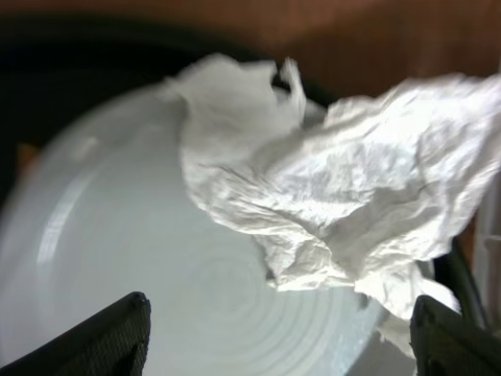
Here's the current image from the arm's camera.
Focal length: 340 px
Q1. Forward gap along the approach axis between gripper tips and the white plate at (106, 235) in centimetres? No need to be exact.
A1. about 7 centimetres

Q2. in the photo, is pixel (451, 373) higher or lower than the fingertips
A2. lower

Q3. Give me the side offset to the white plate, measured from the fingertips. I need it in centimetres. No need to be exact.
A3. left 8 centimetres

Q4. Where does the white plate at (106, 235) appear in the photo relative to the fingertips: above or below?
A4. above

